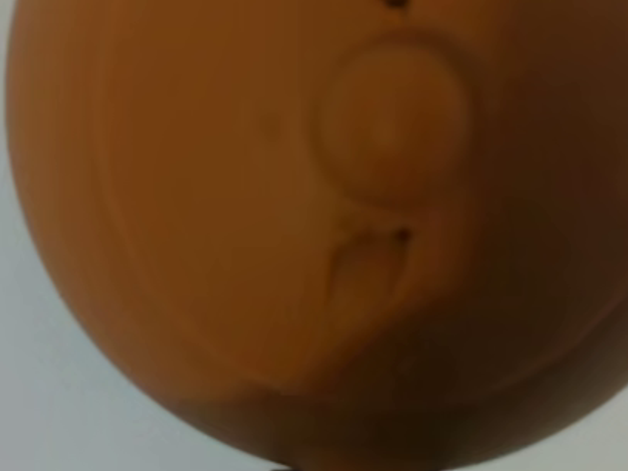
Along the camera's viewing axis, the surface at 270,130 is 9 cm out.
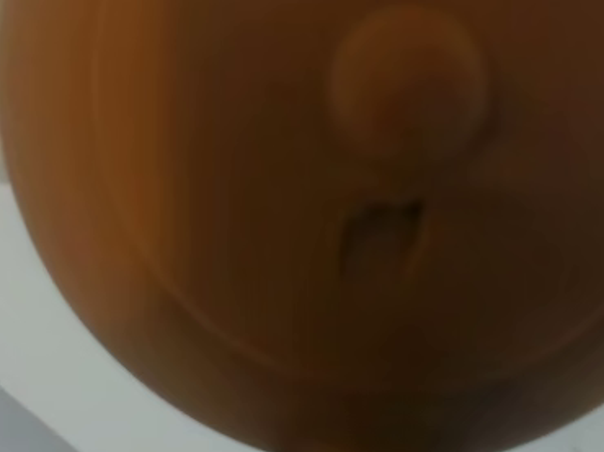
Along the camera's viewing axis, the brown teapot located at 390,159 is 9 cm out.
